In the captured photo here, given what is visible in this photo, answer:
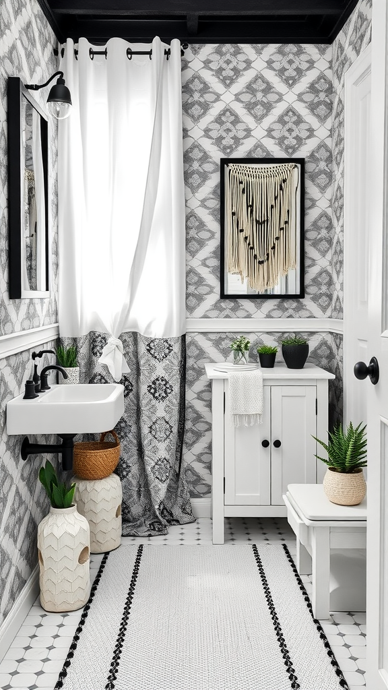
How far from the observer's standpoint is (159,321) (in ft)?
11.1

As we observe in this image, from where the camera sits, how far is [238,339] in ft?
11.3

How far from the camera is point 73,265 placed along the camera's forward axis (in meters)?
3.34

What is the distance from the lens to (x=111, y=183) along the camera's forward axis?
3.33 m

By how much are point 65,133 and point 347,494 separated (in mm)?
2341

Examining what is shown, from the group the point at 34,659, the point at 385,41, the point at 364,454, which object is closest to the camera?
the point at 385,41

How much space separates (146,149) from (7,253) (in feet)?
4.32

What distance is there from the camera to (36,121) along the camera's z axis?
2.72 meters

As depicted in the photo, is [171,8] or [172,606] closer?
[172,606]

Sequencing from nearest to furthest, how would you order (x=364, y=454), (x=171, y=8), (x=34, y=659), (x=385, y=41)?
(x=385, y=41) < (x=34, y=659) < (x=364, y=454) < (x=171, y=8)

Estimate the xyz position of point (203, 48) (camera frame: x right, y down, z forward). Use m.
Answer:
(0.06, -1.68, 3.45)

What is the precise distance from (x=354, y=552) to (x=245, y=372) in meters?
1.05

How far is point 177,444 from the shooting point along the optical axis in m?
3.53

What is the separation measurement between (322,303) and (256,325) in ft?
1.34

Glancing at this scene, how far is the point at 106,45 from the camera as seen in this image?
332cm

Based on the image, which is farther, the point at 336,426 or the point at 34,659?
the point at 336,426

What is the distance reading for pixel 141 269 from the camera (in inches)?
133

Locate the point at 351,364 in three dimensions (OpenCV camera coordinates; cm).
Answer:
(82, 10, 317)

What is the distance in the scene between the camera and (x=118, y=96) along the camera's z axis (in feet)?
10.8

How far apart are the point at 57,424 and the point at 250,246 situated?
5.40ft

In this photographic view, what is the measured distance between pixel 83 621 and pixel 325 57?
3150mm

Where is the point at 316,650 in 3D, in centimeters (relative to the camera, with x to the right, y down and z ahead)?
(43, 108, 215)
